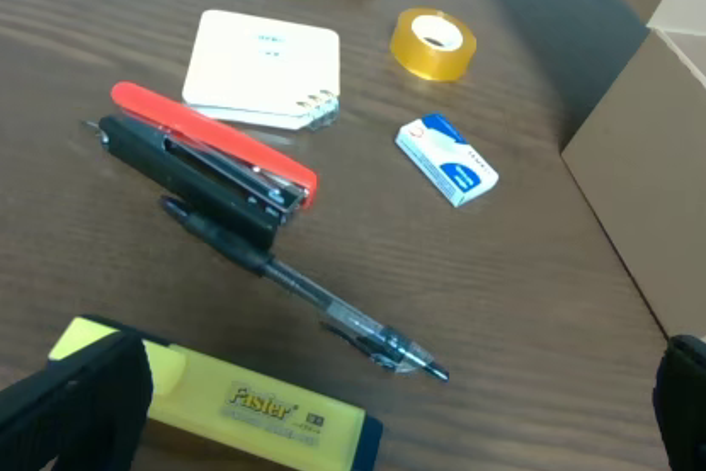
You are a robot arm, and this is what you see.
> Which of the two, the stapler or the small blue-and-white packet, is closer to the fingers of the gripper? Answer in JSON.
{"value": "stapler"}
> how much further forward from the gripper tips to the yellow highlighter
In centimeters, please. Answer in JSON.
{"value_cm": 6.2}
> Q: in the gripper frame, how should the end effector translate to align with the yellow highlighter, in centimeters? Answer in JSON. Count right and down as positive.
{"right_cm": -5.6, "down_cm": 8.6}
> How far away along the pointing direction is the pen from the gripper fingertips, in centimeters? Answer in JSON.
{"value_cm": 11.3}
> How far do I need to slide sideways to line up with the pen, in centimeters? Answer in JSON. Positive means right.
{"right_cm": -3.0}
> How far left or right should I steer the arm to line up with the tape roll, in centimeters? Answer in JSON. Positive means right.
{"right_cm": 2.1}
